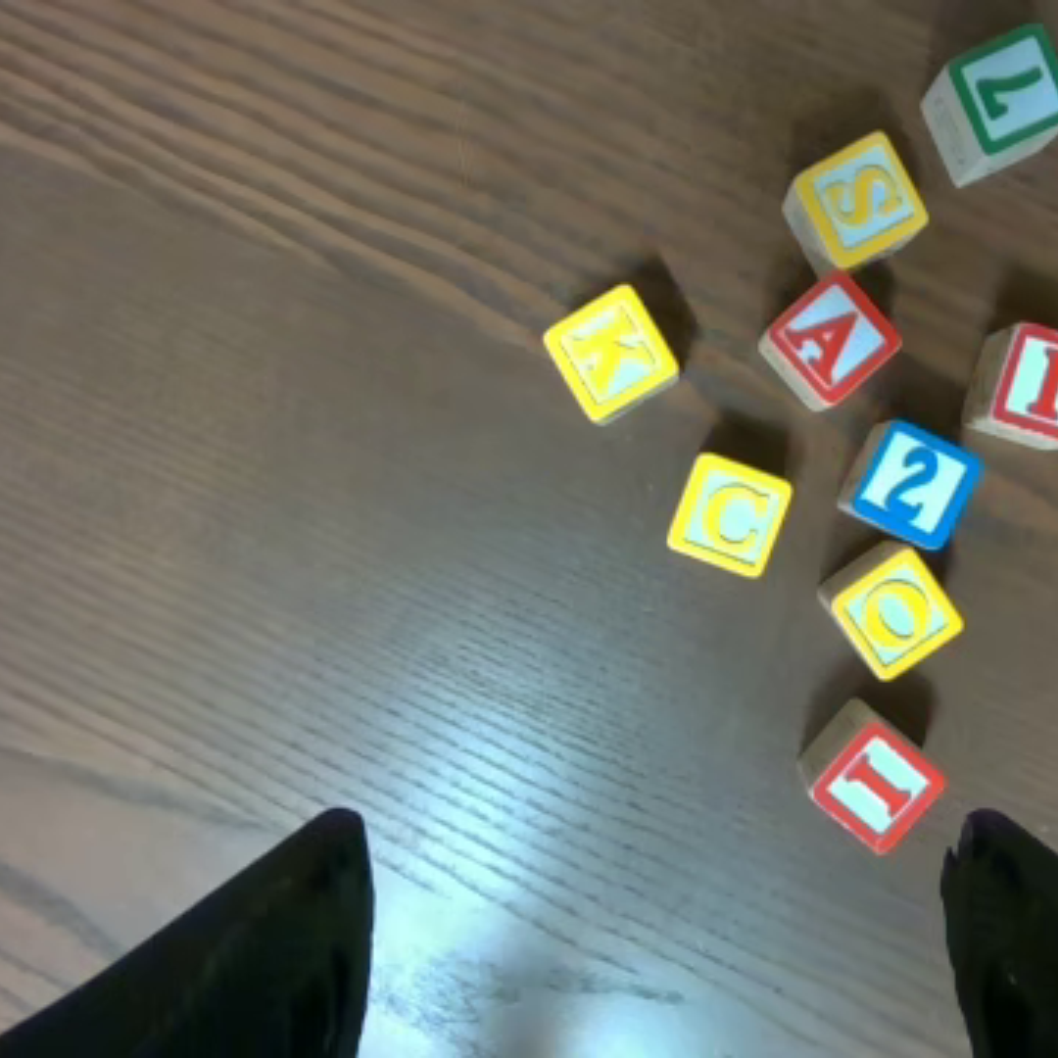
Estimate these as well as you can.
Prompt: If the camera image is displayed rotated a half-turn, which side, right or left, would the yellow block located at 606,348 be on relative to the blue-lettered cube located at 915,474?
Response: right

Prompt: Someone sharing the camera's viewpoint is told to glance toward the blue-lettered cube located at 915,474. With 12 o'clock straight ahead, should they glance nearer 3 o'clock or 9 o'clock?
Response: 3 o'clock

